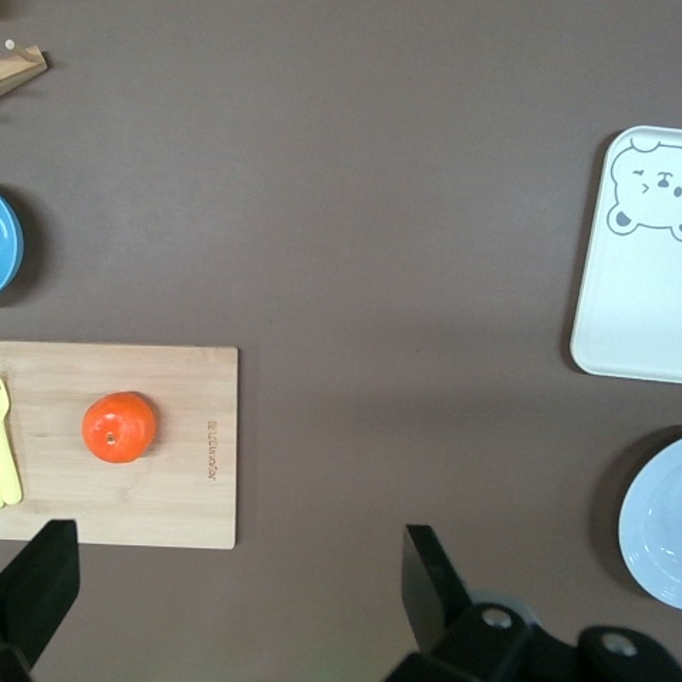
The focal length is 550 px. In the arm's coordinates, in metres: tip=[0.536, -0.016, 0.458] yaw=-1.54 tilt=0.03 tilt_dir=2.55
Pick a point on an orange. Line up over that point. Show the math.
Orange: pixel (118, 429)
Spot straight below the gripper: (275, 354)
Offset right in the picture ~ -0.162 m
Offset up in the picture ~ -0.067 m
Picture right, in the arm's axes = (cos(yaw), sin(yaw)) = (cos(-1.54), sin(-1.54)) = (0.031, -1.000)
Picture up, in the arm's axes = (-sin(yaw), cos(yaw)) = (1.000, 0.031)
Move = offset right * picture right + offset up * picture up = -0.162 * (0.031, -1.000) + (-0.067) * (1.000, 0.031) = (-0.072, 0.160) m
New position = tip + move = (0.536, -0.016) + (-0.072, 0.160) = (0.464, 0.144) m
Distance to move = sqrt((-0.072)**2 + 0.160**2) = 0.175 m
Already lined up (within 0.02 m)? 0.175 >= 0.02, so no
